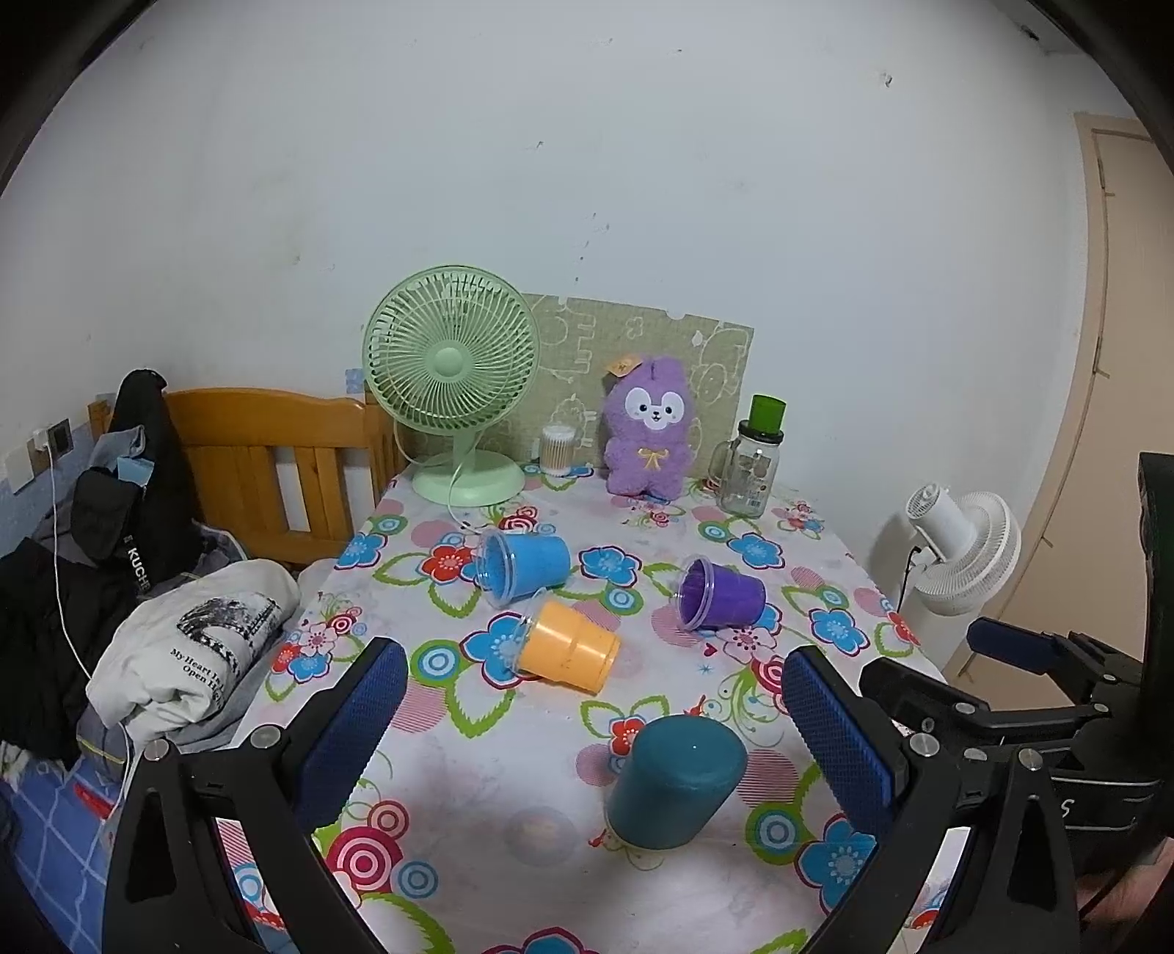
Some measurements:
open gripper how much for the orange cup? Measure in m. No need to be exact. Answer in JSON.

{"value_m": 0.07}

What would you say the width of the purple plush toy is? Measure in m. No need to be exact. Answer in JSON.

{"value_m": 0.12}

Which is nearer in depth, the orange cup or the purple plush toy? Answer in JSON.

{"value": "orange cup"}

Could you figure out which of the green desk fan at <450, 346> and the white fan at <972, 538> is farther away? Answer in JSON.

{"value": "white fan"}

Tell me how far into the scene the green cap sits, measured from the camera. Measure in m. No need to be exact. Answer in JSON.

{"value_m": 0.61}

